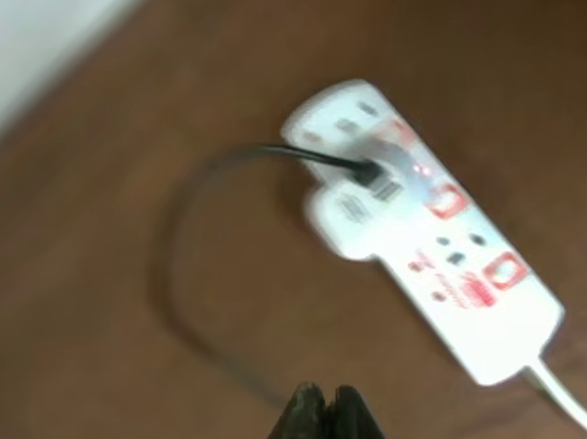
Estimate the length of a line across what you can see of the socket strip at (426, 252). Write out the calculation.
True size ≈ 21.3 cm
Endpoints: (302, 108), (524, 366)
Size in pixels = √((524 - 302)² + (366 - 108)²) = 340 px
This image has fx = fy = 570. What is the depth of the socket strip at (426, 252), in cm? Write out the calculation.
Depth = focal length · true size / size in pixels = 570 · 21.3 / 340 = 35.7 cm
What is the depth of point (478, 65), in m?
0.39
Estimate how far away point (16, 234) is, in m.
0.46
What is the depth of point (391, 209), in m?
0.33
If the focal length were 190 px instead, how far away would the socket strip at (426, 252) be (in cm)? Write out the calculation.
Depth = focal length · true size / size in pixels = 190 · 21.3 / 340 = 11.9 cm
